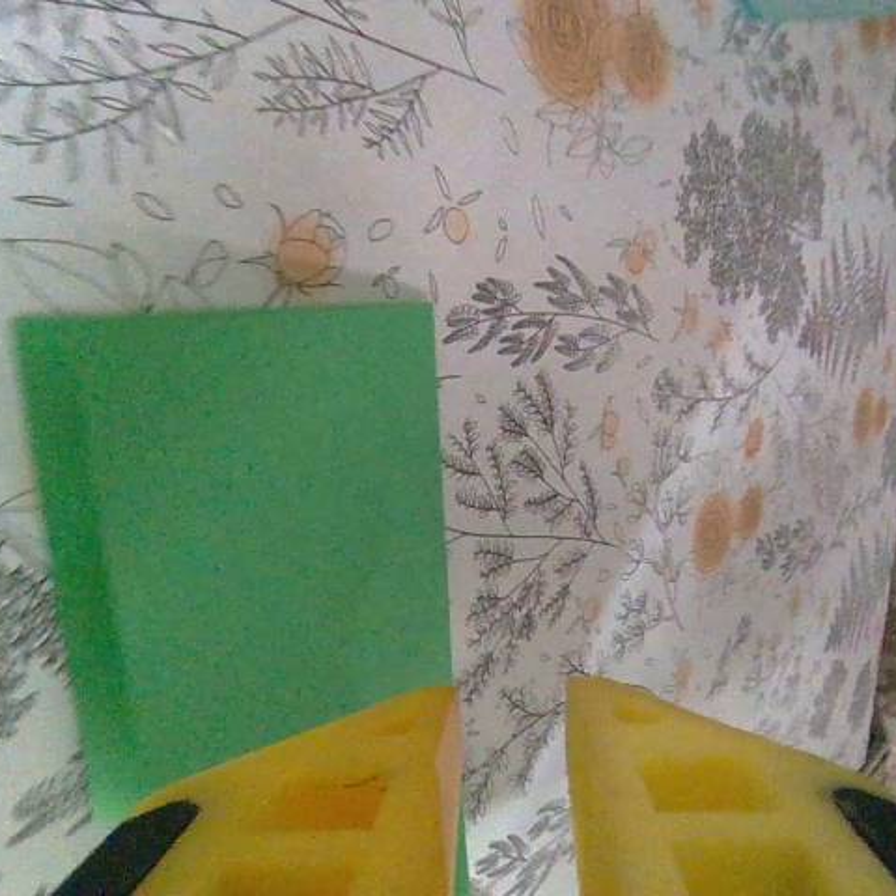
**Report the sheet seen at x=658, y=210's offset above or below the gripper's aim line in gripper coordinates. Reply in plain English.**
It's 1.3 inches up in the gripper's frame.

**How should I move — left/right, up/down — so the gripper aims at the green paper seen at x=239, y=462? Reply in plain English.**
I'd say 2.2 inches left and 0.2 inches up.

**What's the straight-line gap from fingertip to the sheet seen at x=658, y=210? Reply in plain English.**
Something like 8.7 inches.

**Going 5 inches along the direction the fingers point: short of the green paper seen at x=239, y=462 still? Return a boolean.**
False

